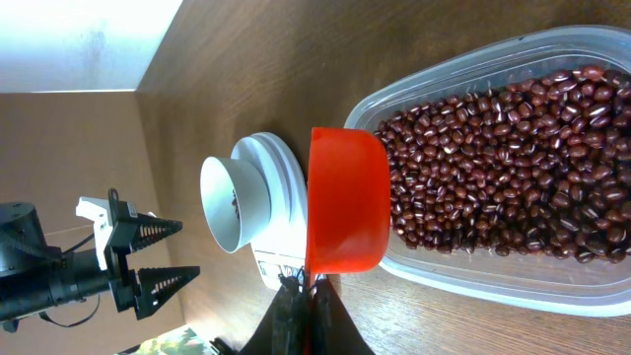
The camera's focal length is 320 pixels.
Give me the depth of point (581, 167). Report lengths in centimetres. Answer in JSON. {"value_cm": 14.8}
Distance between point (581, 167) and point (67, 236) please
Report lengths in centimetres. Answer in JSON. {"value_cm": 119.1}
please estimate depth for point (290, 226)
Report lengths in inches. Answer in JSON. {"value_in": 15.1}
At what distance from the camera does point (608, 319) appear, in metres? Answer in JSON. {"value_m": 0.179}
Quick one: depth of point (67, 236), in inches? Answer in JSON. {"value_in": 37.4}
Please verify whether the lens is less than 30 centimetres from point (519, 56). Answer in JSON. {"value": true}
